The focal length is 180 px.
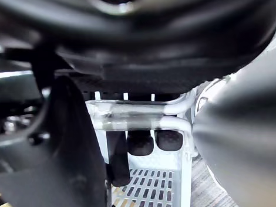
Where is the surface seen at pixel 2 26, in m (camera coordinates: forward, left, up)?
(0.049, 0.035, 0.020)

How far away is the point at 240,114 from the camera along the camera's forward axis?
8.2cm

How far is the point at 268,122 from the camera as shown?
6.8cm

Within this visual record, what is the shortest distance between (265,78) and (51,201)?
11.0 centimetres

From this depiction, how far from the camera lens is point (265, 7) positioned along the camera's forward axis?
0.156 ft

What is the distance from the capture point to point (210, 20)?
0.154 ft

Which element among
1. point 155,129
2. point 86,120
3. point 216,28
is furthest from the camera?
point 155,129

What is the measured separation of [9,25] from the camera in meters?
0.048

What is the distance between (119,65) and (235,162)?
0.067 meters

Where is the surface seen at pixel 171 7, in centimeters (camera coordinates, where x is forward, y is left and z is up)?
(4.4, -0.8, 2.3)

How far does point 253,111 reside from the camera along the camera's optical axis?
3.02 inches

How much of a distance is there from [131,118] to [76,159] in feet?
0.143

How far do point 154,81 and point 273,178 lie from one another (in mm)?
56

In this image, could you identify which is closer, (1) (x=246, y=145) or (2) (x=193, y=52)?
(2) (x=193, y=52)

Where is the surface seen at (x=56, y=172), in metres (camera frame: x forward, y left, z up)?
(0.062, 0.029, -0.024)

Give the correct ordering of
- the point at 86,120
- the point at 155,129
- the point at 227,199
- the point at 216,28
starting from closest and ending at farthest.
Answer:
the point at 216,28, the point at 86,120, the point at 155,129, the point at 227,199

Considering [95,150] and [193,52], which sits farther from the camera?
[95,150]

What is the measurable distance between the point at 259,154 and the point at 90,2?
7.7cm

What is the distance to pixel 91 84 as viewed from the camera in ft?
0.237

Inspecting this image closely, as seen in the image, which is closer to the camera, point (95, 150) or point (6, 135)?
point (6, 135)

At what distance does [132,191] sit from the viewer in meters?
0.340

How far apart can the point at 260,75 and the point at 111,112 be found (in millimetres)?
82

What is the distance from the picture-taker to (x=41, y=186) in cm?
6.3
